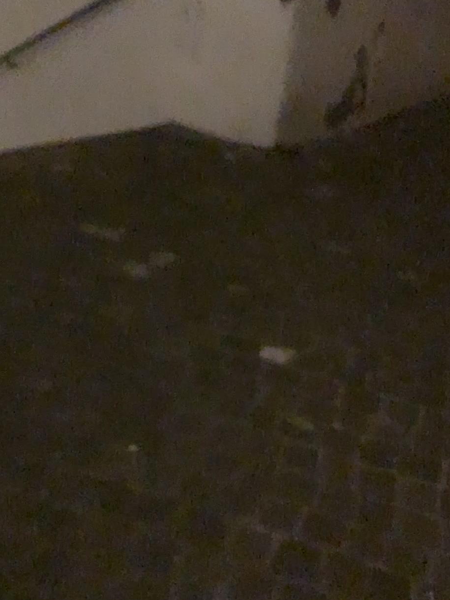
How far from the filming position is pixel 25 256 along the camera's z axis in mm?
2791

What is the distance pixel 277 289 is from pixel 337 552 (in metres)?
1.16

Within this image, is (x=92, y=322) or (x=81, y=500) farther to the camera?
(x=92, y=322)

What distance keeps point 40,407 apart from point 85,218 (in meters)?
1.24

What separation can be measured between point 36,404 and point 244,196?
1693 millimetres

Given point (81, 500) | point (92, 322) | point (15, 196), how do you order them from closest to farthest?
point (81, 500)
point (92, 322)
point (15, 196)

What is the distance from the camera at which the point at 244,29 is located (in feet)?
13.0

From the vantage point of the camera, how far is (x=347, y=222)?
334cm

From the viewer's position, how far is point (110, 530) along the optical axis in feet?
5.62

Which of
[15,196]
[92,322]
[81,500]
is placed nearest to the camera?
[81,500]

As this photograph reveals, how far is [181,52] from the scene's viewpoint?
4.29 meters

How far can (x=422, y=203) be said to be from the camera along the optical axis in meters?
3.63

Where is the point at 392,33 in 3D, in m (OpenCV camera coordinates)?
(0.98, -1.56, 4.63)

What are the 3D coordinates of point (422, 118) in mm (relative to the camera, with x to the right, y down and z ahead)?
(1209, -1110, 4888)

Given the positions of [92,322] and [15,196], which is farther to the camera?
[15,196]

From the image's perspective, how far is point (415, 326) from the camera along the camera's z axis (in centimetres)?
263

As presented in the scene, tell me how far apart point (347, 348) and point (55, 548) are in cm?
114

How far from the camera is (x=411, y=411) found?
7.28 feet

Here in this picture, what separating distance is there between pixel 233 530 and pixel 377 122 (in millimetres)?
3470

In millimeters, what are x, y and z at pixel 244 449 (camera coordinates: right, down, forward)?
(47, 367, 1996)

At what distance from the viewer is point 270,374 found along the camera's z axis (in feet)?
7.51

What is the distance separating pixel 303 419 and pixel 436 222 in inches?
64.1
